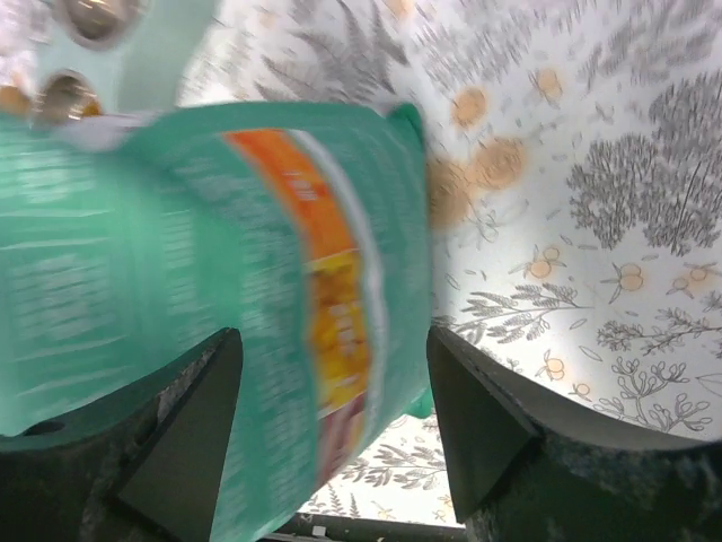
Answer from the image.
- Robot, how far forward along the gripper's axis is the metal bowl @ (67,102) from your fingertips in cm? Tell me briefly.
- Roughly 33.2 cm.
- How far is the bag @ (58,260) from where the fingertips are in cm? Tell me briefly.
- Something like 7.7 cm.
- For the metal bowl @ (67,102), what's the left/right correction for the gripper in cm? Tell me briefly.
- Best guess: 25.1 cm left.
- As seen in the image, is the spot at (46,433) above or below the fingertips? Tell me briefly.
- The spot at (46,433) appears below the fingertips in the image.
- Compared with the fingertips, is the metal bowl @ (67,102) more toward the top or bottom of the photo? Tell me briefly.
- The metal bowl @ (67,102) is nearer the top of the photo than the fingertips.
